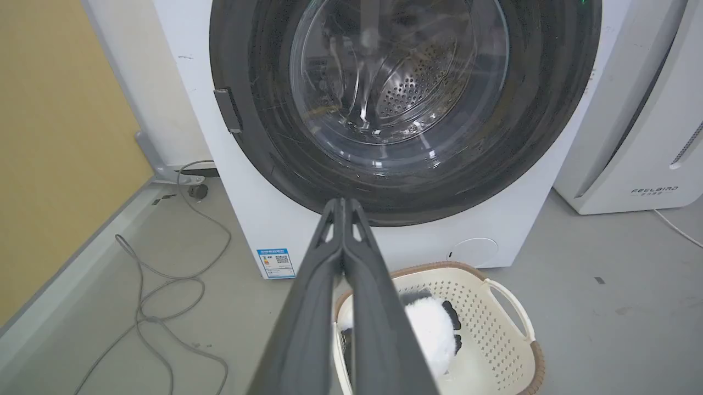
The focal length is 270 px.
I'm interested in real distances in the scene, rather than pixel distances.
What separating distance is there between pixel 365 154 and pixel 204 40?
28.8 centimetres

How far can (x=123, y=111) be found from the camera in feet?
2.82

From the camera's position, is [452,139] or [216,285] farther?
[216,285]

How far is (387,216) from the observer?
0.48m

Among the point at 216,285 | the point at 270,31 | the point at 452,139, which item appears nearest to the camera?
the point at 270,31

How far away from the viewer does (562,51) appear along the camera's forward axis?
318mm

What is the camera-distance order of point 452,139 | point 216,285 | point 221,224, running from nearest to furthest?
point 452,139 < point 216,285 < point 221,224

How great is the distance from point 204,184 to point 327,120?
78.3cm

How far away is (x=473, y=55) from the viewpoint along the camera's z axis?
382mm

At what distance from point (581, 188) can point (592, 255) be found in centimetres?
19.9

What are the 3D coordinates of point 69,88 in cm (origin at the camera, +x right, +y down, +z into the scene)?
(-75.8, -28.1, 68.6)

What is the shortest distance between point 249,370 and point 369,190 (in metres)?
0.43

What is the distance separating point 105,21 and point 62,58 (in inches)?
6.97

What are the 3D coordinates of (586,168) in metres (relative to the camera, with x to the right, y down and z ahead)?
(0.671, -0.063, 0.729)

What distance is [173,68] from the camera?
32.84 inches

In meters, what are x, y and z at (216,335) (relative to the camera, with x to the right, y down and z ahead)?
(-0.294, 0.322, 0.587)

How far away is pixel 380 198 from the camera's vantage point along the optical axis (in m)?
0.47

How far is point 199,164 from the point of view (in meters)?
1.05

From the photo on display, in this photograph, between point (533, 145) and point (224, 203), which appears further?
point (224, 203)

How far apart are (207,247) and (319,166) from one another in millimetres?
552

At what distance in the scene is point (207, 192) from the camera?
1.02m

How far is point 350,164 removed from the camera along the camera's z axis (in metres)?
0.47

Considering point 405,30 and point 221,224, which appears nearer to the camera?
point 405,30
